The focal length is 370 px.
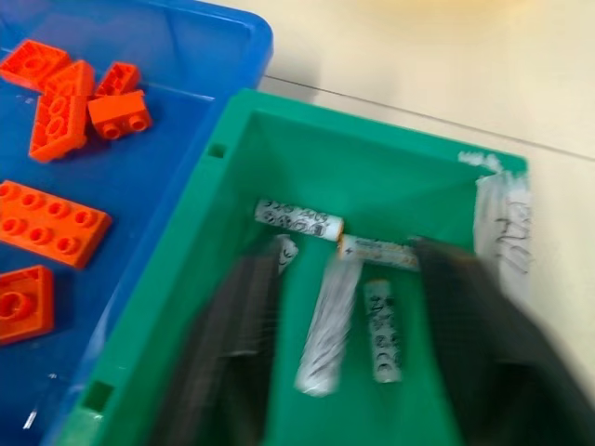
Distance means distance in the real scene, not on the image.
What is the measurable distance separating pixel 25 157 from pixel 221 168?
15.2 cm

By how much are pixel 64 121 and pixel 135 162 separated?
4.5 centimetres

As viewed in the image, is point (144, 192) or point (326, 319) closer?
point (326, 319)

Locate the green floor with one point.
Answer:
(353, 167)

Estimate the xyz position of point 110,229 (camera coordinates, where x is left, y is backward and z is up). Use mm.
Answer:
(97, -190, -5)

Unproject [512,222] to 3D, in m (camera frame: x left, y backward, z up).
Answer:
(-0.070, -0.118, -0.001)

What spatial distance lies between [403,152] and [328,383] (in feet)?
0.308

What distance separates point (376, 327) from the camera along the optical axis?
171 mm

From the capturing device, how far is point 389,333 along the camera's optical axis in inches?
6.66

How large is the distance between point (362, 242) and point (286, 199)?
0.044 metres

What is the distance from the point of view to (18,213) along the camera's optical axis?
0.184 meters

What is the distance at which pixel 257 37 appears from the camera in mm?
193

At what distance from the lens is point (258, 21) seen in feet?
0.647

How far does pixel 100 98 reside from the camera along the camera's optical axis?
0.212 meters

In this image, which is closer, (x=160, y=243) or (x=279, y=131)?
(x=160, y=243)

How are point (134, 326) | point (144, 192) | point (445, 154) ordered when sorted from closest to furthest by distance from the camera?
1. point (134, 326)
2. point (445, 154)
3. point (144, 192)

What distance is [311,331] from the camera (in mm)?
156

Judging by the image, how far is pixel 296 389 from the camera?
163mm
